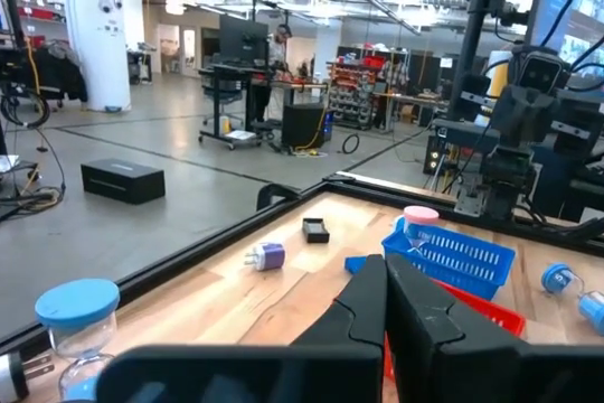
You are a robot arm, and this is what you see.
**Question:** Advancing 770 mm: do the gripper fingertips pass the pink cap at x=418, y=214?
A) No
B) Yes
**Answer:** B

**Question:** Thinking about the short silver-and-black plug adapter at x=10, y=371, would the pink cap at x=418, y=214 need to go farther away from the camera or closer to the camera to end up in the same spot?
A) closer
B) farther
**Answer:** A

**Question:** Does the pink cap at x=418, y=214 need to move down or up in the image so that it reaches the short silver-and-black plug adapter at x=10, y=371?
A) down
B) up
**Answer:** A

**Question:** With the short silver-and-black plug adapter at x=10, y=371 as the reference, is the pink cap at x=418, y=214 to its left or right in the image?
A) left
B) right
**Answer:** B

